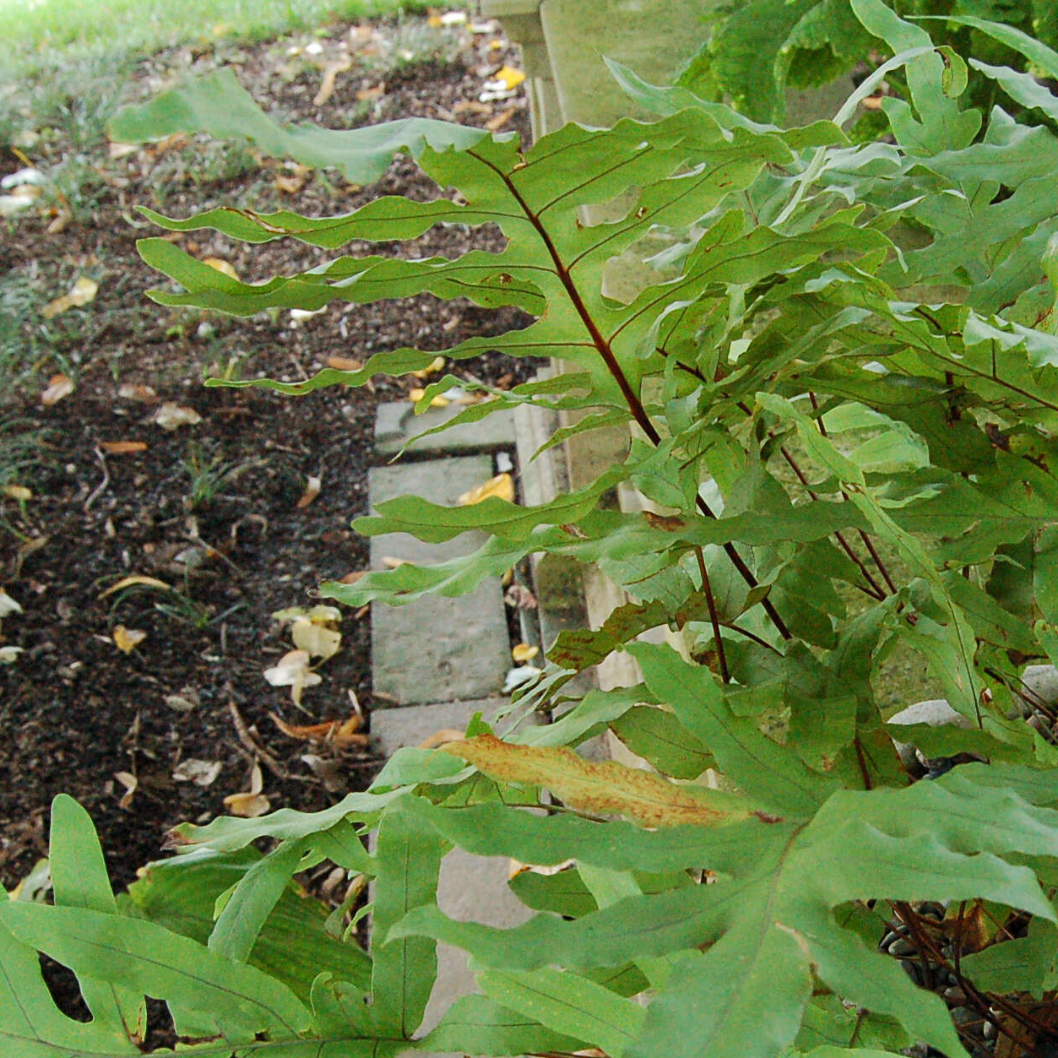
In this image, the depth of the yellow fallen leaf near (598, 784) is roughly 81cm.
As far as I can tell, point (111, 966) is 89cm from the camera.
Looking through the camera, point (103, 942) is about 89cm away.
The actual distance between point (111, 966) and the yellow fallen leaf near (598, 784) is close to 27cm.
